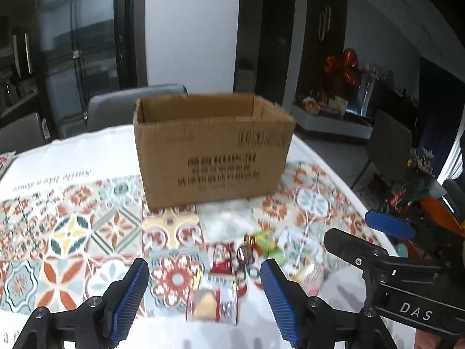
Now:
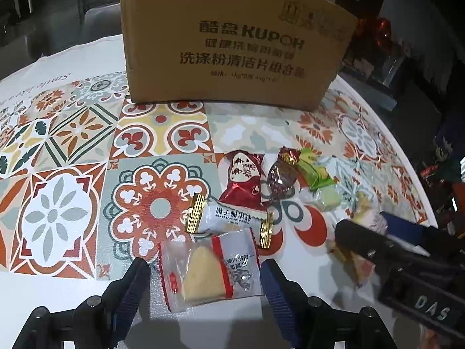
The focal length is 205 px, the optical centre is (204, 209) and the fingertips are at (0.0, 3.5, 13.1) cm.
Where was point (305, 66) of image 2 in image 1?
[259, 169]
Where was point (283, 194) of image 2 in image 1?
[246, 263]
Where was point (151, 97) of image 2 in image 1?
[162, 205]
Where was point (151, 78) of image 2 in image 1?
[160, 195]
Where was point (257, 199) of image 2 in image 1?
[229, 270]
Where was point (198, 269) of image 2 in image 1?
[205, 302]
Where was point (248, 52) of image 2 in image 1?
[219, 172]
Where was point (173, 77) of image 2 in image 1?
[174, 193]
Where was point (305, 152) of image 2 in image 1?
[262, 233]
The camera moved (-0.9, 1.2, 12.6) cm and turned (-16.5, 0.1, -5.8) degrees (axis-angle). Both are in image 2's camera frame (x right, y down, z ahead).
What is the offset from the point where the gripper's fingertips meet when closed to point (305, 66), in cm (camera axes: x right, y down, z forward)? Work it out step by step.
In image 1: (259, 169)
Lens distortion: too large to triangulate
Depth by eye: about 15.9 cm
Right of the camera: about 10.8 cm
Down from the camera: about -15.3 cm
From the fingertips = (right, down, depth) - fingertips = (10.8, -15.3, 15.9) - (0.0, 3.5, 13.1) = (10.8, -18.8, 2.8) cm
Between the fingers? no
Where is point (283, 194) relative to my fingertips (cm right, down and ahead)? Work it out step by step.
In image 1: (246, 263)
Lens distortion: too large to triangulate
Depth by eye: about 14.9 cm
Right of the camera: about 6.1 cm
Down from the camera: about -1.2 cm
From the fingertips = (right, down, depth) - fingertips = (6.1, -1.2, 14.9) - (0.0, 3.5, 13.1) = (6.1, -4.7, 1.8) cm
Between the fingers? no
